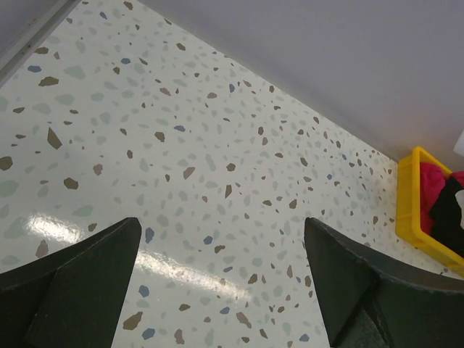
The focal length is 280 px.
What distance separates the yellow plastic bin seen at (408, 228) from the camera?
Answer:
I'd say 62.0 centimeters.
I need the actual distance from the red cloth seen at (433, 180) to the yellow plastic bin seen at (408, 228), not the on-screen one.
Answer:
Estimated: 14.7 centimeters.
